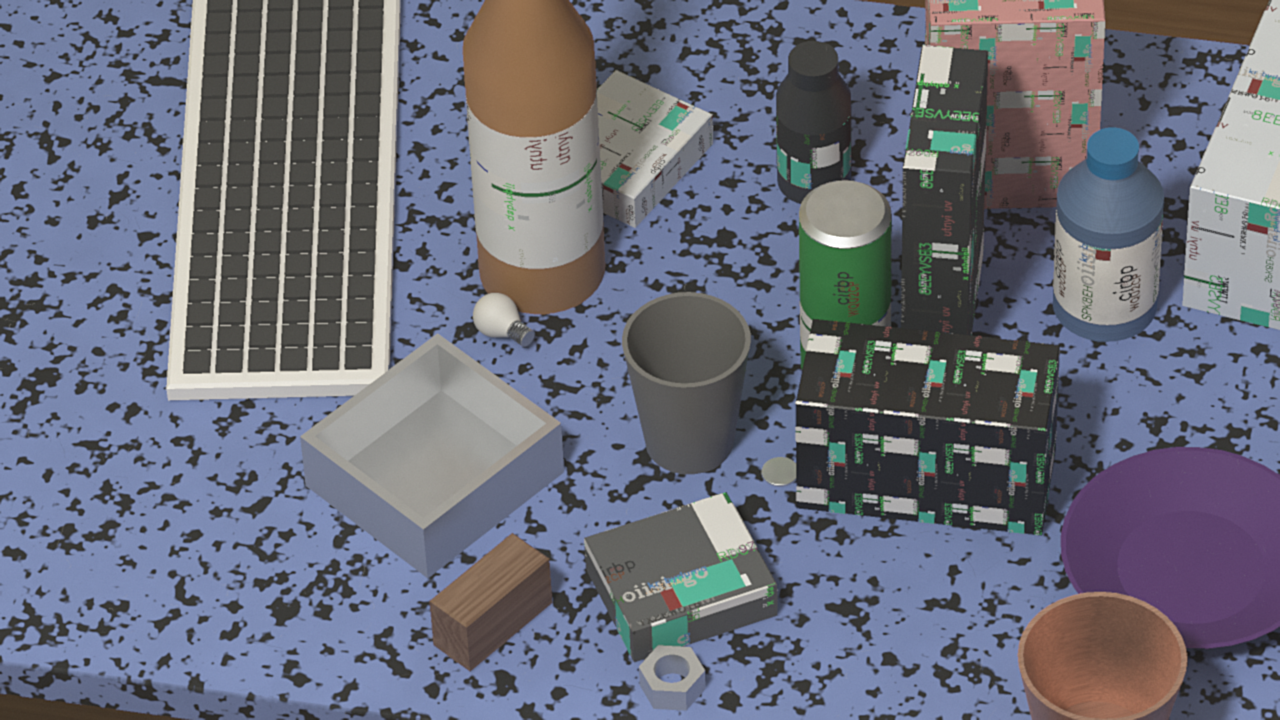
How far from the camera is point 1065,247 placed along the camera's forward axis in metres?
3.15

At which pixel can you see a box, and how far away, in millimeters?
(944, 191), 3065 millimeters

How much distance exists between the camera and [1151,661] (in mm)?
2970

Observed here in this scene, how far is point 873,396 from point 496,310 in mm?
265

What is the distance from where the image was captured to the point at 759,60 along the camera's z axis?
336.0 cm

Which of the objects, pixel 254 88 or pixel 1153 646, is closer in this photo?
pixel 1153 646

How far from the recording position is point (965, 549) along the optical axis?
3.09m

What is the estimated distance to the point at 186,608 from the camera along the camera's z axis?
3076mm

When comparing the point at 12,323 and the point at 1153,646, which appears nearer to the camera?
the point at 1153,646

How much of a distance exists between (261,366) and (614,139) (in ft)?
0.88

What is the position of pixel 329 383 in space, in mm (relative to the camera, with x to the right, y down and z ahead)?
(-182, 14, 3172)

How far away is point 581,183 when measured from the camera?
3.15 meters

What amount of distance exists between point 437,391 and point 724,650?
25.7 cm

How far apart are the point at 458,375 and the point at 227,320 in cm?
15.1

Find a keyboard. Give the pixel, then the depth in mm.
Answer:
(286, 200), 3271 mm

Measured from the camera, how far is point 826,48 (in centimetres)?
321.8

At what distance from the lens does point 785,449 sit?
10.314 ft

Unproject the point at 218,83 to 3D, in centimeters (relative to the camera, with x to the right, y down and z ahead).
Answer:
(-26.0, -17.1, 333.6)
